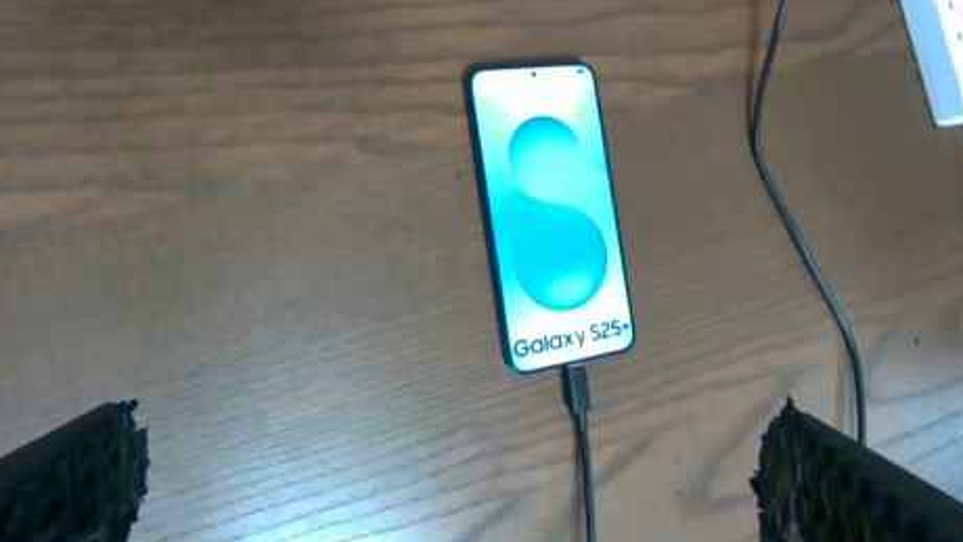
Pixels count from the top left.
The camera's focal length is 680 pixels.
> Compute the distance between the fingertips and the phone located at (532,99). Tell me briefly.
Close to 282 mm.
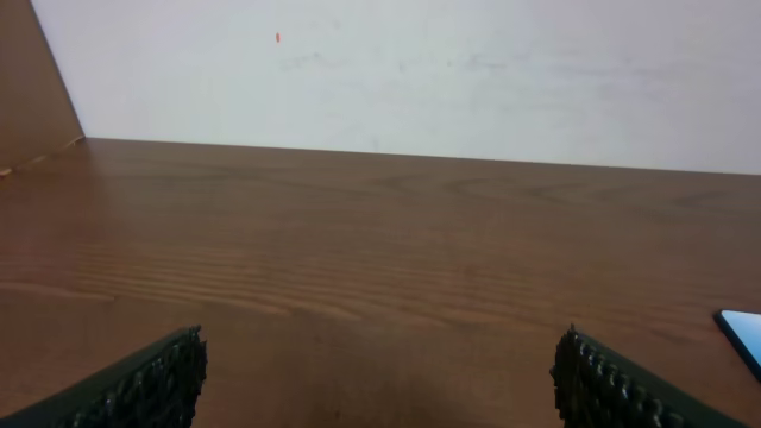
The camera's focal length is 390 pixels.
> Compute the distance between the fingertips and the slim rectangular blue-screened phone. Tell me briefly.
Close to 375 mm.
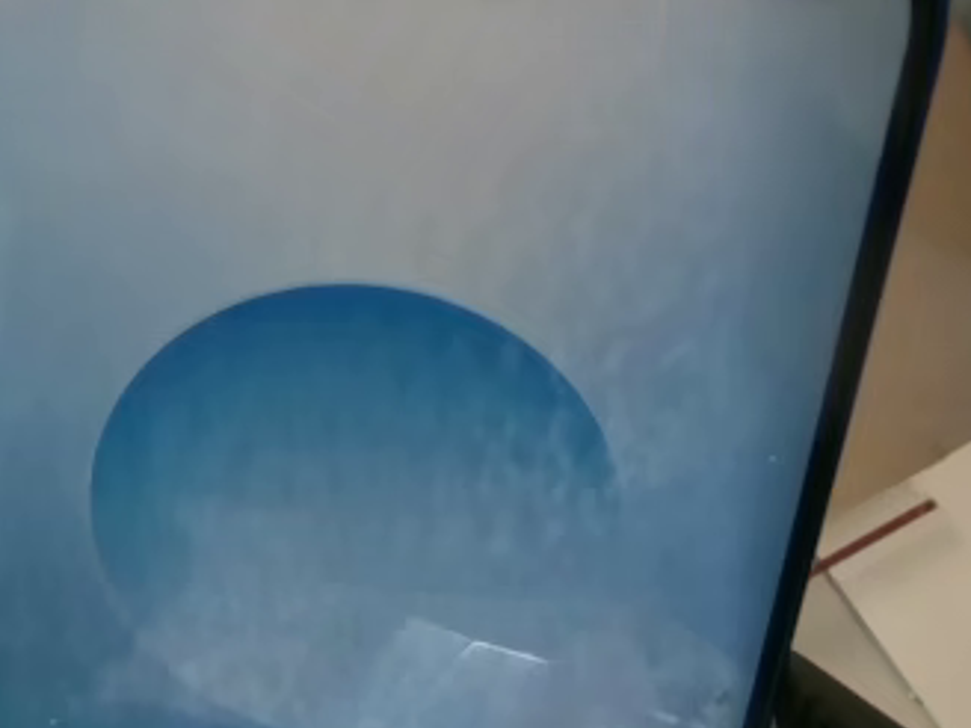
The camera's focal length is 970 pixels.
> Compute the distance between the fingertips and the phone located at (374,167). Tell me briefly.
Close to 55 mm.
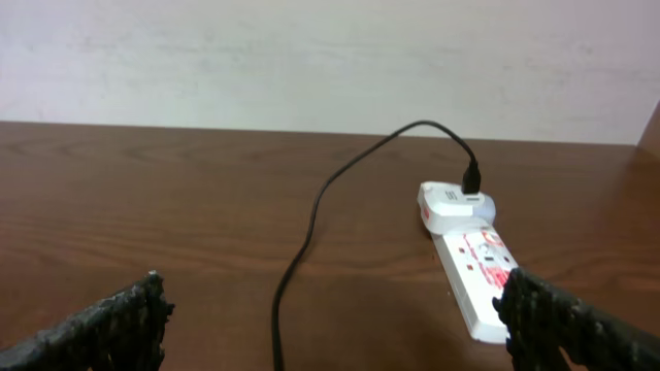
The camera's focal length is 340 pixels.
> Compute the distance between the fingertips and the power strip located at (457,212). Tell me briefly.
Close to 262 mm.
